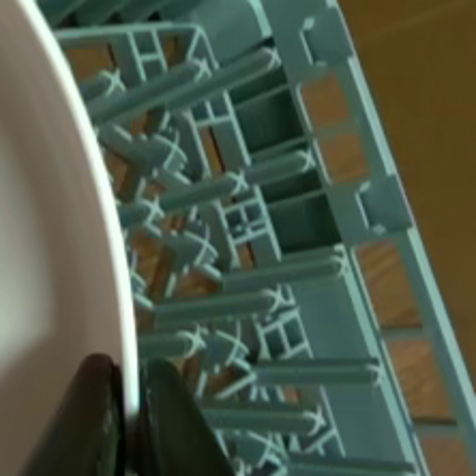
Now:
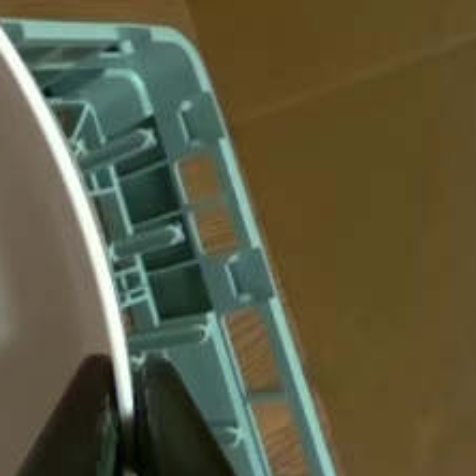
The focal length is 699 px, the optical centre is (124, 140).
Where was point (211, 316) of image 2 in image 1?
[340, 248]
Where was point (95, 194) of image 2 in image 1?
[209, 122]
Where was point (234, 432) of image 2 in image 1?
[375, 369]
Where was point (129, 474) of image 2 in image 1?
on the gripper
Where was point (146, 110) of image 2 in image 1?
[264, 31]
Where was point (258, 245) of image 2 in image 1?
[393, 172]
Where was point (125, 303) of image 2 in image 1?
[245, 236]
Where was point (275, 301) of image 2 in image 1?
[413, 231]
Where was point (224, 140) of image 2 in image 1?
[352, 60]
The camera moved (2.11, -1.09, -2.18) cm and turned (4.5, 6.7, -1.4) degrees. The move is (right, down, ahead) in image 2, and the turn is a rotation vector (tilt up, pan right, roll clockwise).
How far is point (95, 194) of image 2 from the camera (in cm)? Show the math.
In image 1: (209, 122)
Lens distortion: small
Corrected for the turn = (209, 122) rotated by (-4.5, -6.7, 1.4) degrees = (127, 178)
Shift in x = 127 - 95 = 32 px
Pixels from centre = 127 - 124 = 3 px
Depth = (focal length * move right - pixels from centre * move ahead) / shift = (699 * 2.11 - 3 * (-2.18)) / 32 = (1474.89 - (-6.54)) / 32 = 1481.43 / 32 = 46.3 cm
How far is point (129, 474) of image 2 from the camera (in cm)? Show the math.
In image 1: it moves with the camera, so can't triangulate
Estimated depth ~ 8.0 cm
